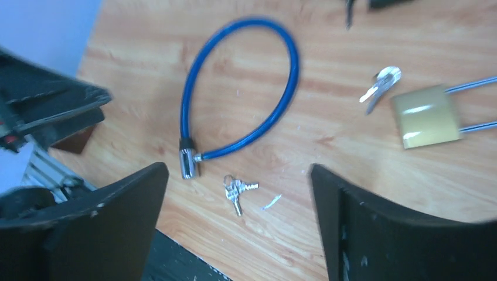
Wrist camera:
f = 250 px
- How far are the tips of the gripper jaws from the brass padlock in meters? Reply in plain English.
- Straight-line range from the fingertips to the brass padlock: 0.201 metres.
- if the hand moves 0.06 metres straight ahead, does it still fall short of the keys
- yes
